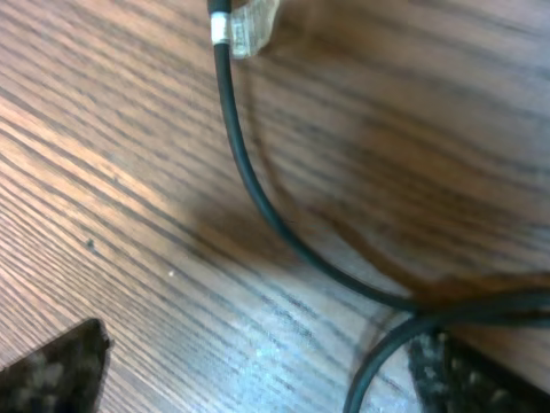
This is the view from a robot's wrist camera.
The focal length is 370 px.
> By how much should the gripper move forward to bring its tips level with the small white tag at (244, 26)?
1.5 inches in the pointing direction.
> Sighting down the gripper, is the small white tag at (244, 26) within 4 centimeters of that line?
no
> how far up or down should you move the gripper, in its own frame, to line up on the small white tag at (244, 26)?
The gripper should go 2.8 inches up.
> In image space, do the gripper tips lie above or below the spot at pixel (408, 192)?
In the picture, the gripper tips are below the spot at pixel (408, 192).
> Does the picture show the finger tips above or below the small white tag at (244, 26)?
The finger tips appear below the small white tag at (244, 26) in the picture.
